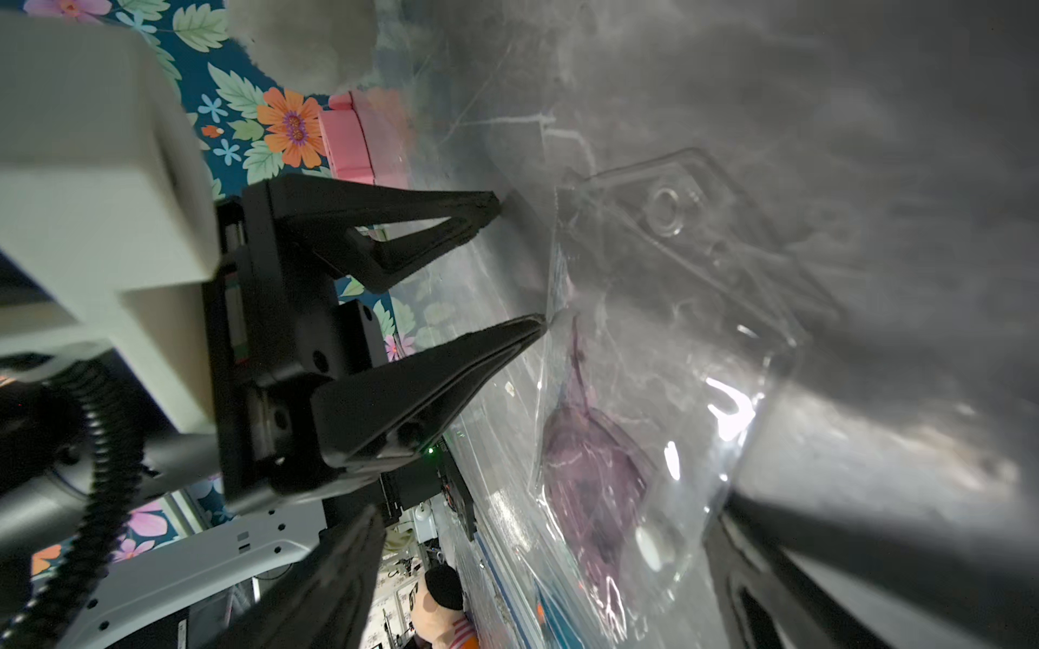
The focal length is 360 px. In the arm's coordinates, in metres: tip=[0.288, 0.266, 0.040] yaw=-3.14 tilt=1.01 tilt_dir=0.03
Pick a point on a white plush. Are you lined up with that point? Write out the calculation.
White plush: pixel (308, 41)
Going straight down, the gripper lands at: (633, 464)
Offset right in the picture ~ -0.197 m
Offset up in the picture ~ 0.118 m
Picture right, in the arm's axes = (cos(yaw), sin(yaw)) = (cos(-3.14), sin(-3.14)) = (-1.000, -0.002)
Picture up, in the arm's axes = (-sin(yaw), cos(yaw)) = (0.002, -1.000)
Move = offset right * picture right + offset up * picture up = -0.197 * (-1.000, -0.002) + 0.118 * (0.002, -1.000) = (0.197, -0.118) m
New position = tip + move = (0.288, 0.266) + (0.197, -0.118) = (0.485, 0.148) m
Length of the move = sqrt(0.197**2 + (-0.118)**2) = 0.230 m
Lined up (within 0.02 m)? 0.230 >= 0.02, so no
